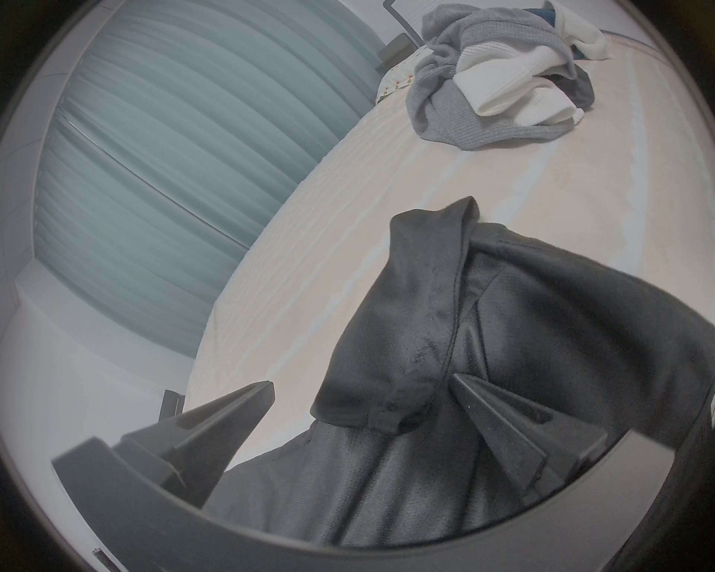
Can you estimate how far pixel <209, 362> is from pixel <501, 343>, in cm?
68.0 centimetres
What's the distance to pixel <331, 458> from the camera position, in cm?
8.5 centimetres
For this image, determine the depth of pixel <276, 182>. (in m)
1.112 metres
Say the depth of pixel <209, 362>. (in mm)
473 millimetres
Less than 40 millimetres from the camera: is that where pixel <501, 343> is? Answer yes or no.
no
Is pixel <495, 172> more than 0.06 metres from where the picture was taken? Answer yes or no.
yes
